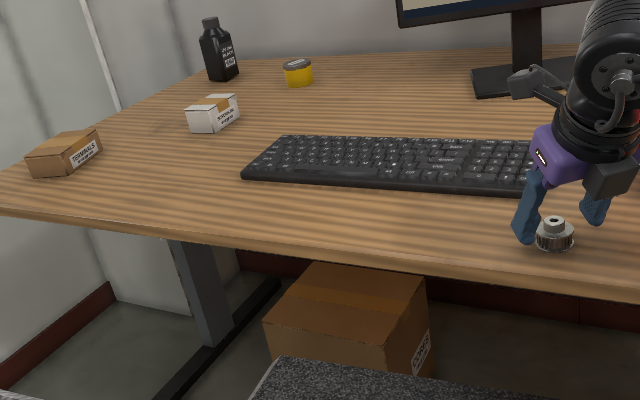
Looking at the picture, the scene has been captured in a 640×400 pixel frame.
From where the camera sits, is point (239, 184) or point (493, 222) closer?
point (493, 222)

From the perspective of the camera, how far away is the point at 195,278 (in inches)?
64.25

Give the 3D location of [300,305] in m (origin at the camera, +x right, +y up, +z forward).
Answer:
(-0.045, -0.242, 1.405)

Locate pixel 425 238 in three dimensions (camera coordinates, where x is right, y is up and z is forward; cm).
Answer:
(11.8, -4.3, 68.7)

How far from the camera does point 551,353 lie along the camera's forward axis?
1.518m

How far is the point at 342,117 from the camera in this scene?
110.8 centimetres

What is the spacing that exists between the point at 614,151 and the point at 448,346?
120.5 cm

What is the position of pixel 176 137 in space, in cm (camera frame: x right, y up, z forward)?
(-27.6, 12.0, 117.6)

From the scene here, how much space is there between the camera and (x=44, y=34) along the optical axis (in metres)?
1.639

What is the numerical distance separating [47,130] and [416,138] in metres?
1.350

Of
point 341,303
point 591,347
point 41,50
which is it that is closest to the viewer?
point 341,303

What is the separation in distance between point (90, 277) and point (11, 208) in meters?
1.061

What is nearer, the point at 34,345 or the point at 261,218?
the point at 261,218

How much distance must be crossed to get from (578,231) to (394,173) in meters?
0.248

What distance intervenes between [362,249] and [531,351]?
3.361ft

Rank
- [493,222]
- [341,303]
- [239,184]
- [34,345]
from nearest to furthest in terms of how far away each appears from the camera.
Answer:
[493,222] → [239,184] → [341,303] → [34,345]

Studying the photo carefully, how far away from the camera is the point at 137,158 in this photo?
3.631 ft

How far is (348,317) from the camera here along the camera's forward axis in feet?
4.377

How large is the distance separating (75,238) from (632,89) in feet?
6.027

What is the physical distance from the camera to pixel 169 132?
47.73 inches

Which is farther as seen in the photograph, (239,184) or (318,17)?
(318,17)

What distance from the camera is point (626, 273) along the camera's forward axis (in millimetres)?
570

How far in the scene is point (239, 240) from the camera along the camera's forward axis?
2.556 ft
